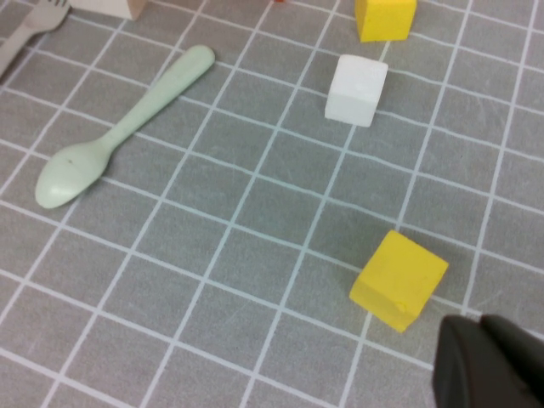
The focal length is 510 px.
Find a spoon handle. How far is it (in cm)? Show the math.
Location: (199, 57)
Opposite edges: (105, 147), (209, 48)
Size in pixels = sqrt((209 - 105)^2 + (147 - 48)^2) = 144 px
Real size ≈ 10.3 cm
Depth = focal length * real size / size in pixels = 510 * 10.3 / 144 = 36.5 cm
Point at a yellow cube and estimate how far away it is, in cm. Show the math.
Location: (401, 275)
Opposite edges: (376, 315), (419, 245)
Size in pixels = sqrt((419 - 376)^2 + (315 - 245)^2) = 82 px
Real size ≈ 4.6 cm
Depth = focal length * real size / size in pixels = 510 * 4.6 / 82 = 28.6 cm
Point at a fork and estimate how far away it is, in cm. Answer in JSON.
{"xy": [48, 13], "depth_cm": 39.2}
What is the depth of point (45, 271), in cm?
30.3
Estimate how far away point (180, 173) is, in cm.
33.2
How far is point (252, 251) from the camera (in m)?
0.308
